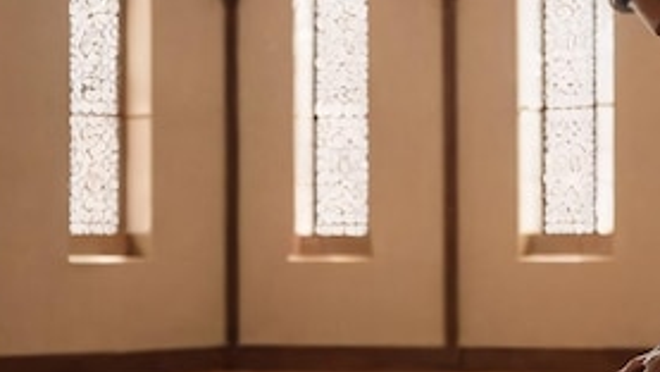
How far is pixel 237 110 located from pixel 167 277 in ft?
4.11

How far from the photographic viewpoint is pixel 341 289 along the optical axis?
1341 cm

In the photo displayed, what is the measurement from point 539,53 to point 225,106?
7.23ft

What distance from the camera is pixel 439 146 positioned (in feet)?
43.2

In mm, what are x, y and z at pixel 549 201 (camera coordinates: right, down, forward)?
(1485, 106, 13255)

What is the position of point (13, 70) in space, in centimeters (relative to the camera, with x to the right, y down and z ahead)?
(-201, -74, 1270)

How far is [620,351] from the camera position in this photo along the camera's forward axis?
12559mm

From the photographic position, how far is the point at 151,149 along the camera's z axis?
13.3 m

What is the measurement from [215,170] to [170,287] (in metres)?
0.87

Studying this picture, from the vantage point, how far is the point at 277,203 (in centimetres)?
1358

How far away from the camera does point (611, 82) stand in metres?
13.1

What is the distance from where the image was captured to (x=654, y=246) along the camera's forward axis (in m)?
12.5

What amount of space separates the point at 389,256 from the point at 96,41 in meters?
2.47

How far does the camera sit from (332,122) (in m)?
13.7

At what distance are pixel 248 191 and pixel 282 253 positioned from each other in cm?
49

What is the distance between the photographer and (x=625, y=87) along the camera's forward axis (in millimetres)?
12603

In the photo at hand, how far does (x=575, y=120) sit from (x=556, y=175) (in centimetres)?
39

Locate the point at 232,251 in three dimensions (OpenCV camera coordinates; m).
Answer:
(-0.67, 0.45, 13.67)
